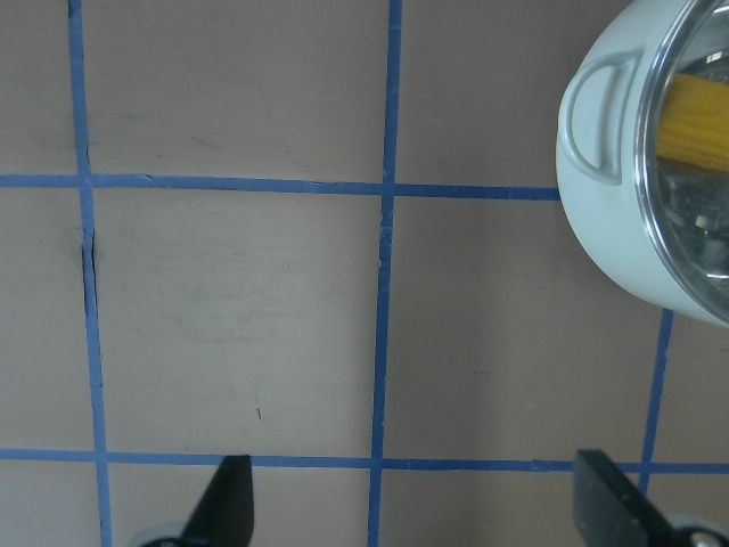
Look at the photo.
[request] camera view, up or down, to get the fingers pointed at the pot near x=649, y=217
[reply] up
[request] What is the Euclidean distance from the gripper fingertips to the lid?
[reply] 29 cm
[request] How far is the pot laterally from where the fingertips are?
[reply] right 15 cm
